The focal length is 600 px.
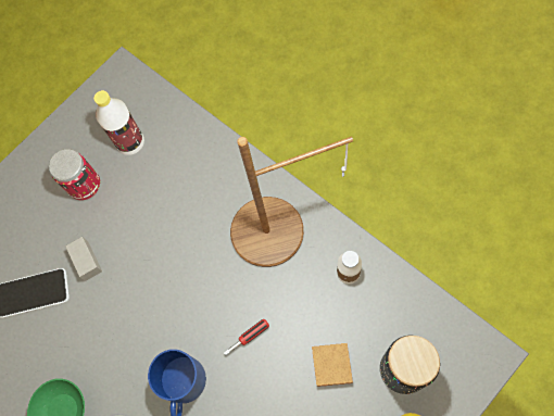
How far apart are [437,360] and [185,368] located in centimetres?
47.3

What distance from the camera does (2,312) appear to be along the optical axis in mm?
1216

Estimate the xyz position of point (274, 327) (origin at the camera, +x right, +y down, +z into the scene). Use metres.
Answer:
(-0.006, 0.236, 1.173)

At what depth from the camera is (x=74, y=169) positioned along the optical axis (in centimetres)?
120.9

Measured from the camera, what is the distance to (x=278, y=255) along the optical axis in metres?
1.212

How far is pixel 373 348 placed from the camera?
1146 millimetres

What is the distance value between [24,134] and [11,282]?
1221 millimetres

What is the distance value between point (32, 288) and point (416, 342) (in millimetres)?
788

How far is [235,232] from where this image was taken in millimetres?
1237

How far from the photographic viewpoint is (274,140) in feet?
7.192

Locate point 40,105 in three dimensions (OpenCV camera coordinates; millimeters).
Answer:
(-948, -411, 2331)

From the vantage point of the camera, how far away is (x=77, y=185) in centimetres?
123.4

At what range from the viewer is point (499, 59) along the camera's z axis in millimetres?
2243

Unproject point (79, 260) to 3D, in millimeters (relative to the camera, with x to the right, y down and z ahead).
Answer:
(-413, 109, 1216)

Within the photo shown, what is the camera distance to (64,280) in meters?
1.231
